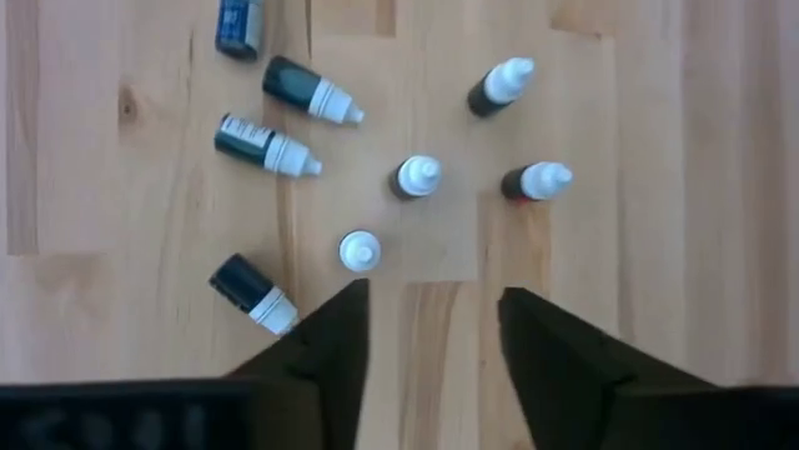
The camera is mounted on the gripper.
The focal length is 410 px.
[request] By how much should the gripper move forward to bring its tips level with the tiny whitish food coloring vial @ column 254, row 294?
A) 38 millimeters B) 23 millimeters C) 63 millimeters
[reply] C) 63 millimeters
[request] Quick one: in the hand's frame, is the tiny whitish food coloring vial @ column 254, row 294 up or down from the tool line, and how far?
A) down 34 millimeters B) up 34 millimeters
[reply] A) down 34 millimeters
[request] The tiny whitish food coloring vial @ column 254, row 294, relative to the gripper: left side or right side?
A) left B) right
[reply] A) left
